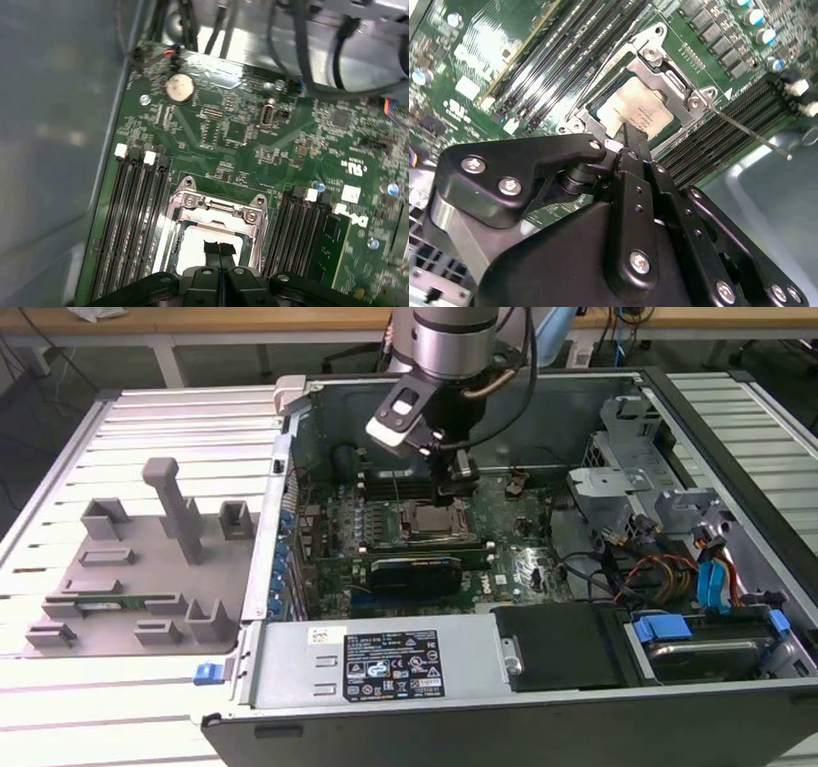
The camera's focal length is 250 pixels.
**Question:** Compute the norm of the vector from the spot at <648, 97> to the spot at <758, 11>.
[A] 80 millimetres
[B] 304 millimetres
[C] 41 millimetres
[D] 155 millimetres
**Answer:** A

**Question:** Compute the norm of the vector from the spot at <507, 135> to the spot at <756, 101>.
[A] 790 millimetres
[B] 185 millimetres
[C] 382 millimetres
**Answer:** B

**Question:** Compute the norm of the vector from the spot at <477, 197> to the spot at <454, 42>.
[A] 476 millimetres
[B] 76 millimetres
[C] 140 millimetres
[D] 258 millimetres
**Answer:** C

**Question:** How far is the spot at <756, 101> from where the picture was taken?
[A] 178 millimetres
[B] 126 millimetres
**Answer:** A

